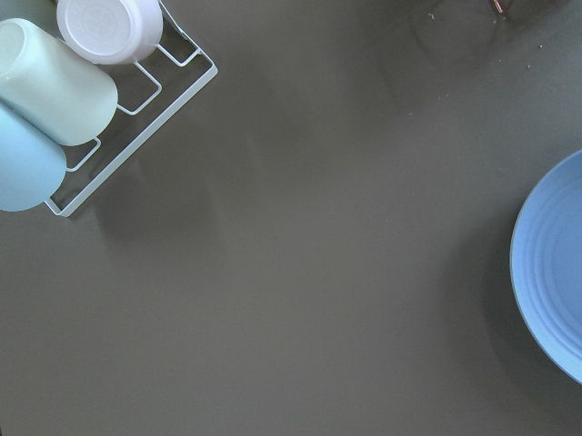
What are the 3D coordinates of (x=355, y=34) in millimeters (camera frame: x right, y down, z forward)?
(65, -190, 431)

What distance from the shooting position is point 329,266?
403 millimetres

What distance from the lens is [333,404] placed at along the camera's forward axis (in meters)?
0.386

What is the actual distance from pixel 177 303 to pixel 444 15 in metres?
0.390

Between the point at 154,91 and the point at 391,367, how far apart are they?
14.38 inches

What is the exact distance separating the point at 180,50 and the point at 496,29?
32.1 cm

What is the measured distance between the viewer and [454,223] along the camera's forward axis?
0.394 metres

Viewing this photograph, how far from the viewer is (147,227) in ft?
1.419

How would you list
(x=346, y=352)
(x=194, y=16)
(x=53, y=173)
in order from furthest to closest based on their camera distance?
(x=194, y=16), (x=346, y=352), (x=53, y=173)

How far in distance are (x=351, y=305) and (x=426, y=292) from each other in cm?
6.9

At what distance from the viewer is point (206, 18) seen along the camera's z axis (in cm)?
45.5

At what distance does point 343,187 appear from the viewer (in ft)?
1.351

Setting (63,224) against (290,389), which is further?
(63,224)

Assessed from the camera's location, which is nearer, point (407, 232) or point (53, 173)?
point (53, 173)

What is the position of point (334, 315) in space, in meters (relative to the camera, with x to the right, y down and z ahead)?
(0.040, 0.089, 0.397)

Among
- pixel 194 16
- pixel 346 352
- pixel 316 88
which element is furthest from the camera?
pixel 194 16

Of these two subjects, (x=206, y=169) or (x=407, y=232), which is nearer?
(x=407, y=232)

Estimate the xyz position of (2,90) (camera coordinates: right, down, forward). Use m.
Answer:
(-0.205, -0.093, 0.299)

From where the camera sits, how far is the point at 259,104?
1.424 ft

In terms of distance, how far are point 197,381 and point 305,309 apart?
4.91 inches

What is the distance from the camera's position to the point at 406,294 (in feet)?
1.282

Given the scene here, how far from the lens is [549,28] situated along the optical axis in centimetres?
40.6

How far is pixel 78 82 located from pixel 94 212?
0.520ft
